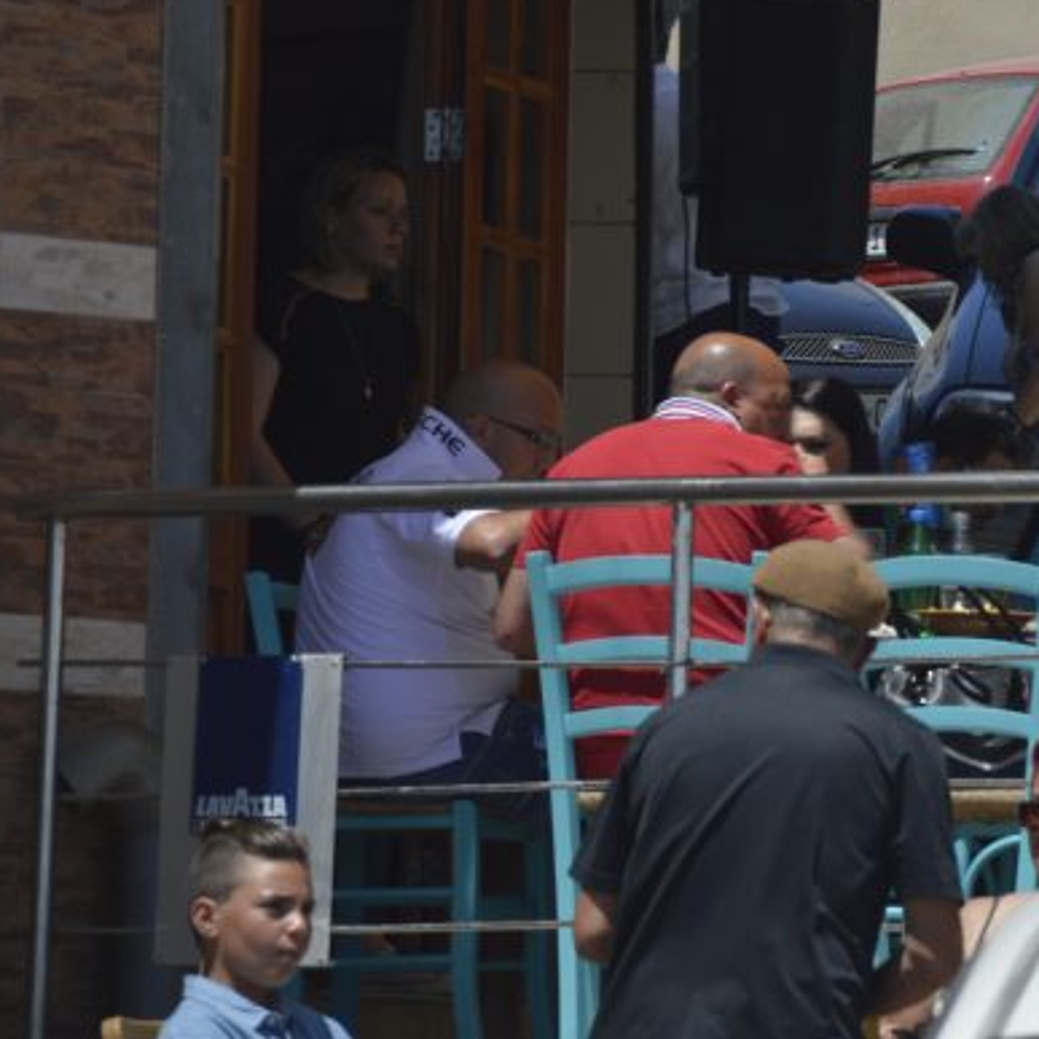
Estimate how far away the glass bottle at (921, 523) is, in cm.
1887.5
